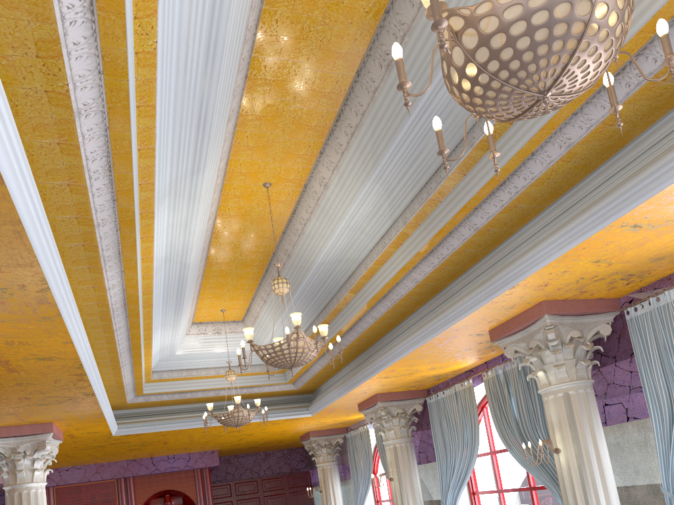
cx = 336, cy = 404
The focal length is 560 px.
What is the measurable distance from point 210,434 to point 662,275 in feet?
31.0

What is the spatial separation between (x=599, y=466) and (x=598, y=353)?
1466mm

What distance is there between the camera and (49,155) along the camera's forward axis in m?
3.42

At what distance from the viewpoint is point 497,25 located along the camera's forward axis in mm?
1912

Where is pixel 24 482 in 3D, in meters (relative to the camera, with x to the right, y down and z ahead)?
(-4.79, 1.21, 8.62)

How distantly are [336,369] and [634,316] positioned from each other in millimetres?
5500

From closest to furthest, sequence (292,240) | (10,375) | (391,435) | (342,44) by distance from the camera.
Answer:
(342,44) < (10,375) < (292,240) < (391,435)

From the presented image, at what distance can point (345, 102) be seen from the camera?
16.4 feet

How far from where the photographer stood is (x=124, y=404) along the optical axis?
10.8 metres

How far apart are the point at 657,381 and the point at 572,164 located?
2.68 metres

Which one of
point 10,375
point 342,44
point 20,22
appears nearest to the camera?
point 20,22

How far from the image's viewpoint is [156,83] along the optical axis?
3401 millimetres

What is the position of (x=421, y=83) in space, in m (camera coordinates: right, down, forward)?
(0.64, -2.44, 4.30)

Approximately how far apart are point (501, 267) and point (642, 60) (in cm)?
230

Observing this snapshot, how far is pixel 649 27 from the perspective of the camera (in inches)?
128

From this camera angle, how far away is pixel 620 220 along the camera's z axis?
427 centimetres

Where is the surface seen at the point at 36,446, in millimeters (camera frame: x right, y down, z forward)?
(-4635, 652, 8695)

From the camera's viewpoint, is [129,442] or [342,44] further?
[129,442]

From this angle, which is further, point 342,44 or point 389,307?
point 389,307

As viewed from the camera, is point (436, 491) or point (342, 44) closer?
point (342, 44)

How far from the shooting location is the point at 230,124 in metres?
4.91

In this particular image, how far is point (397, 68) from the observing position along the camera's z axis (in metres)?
2.08

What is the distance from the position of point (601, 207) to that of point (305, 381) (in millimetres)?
7559
